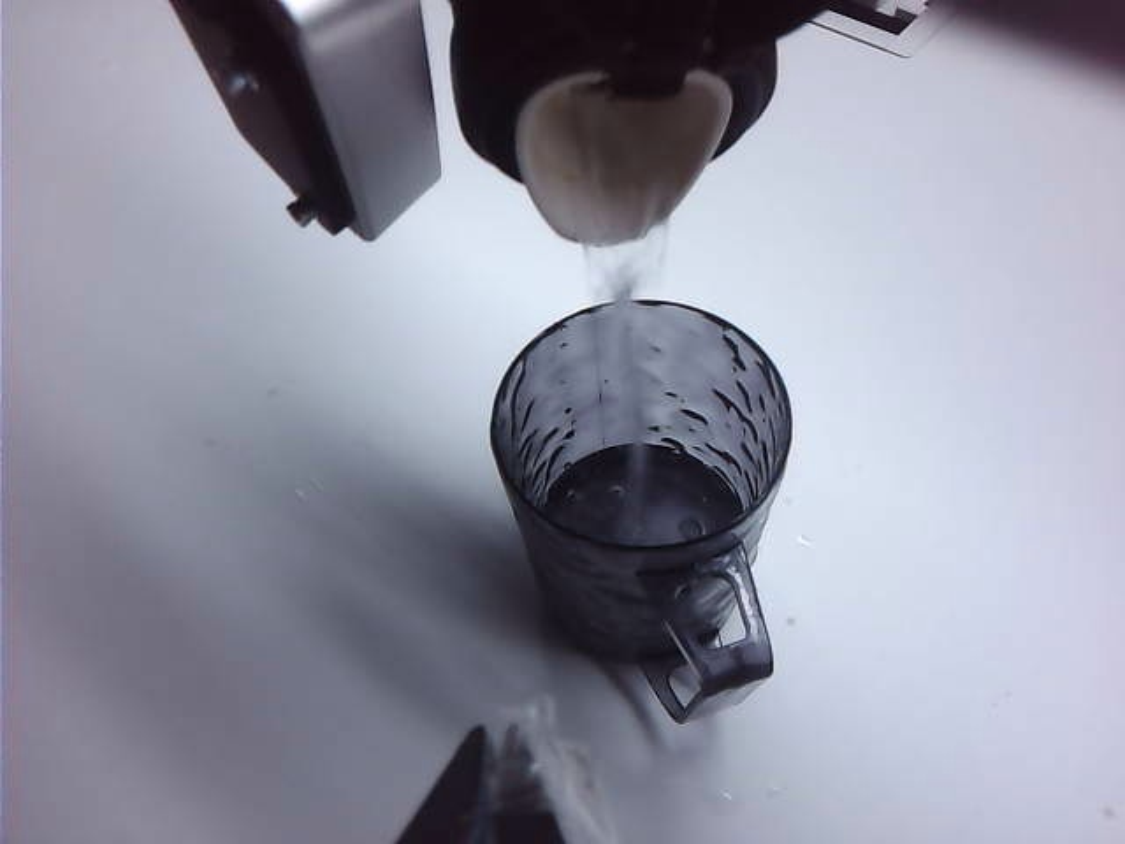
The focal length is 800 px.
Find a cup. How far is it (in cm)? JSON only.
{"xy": [642, 417], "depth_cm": 26.8}
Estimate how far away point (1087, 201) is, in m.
0.364
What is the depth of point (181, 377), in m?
0.347
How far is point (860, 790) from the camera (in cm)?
24.1
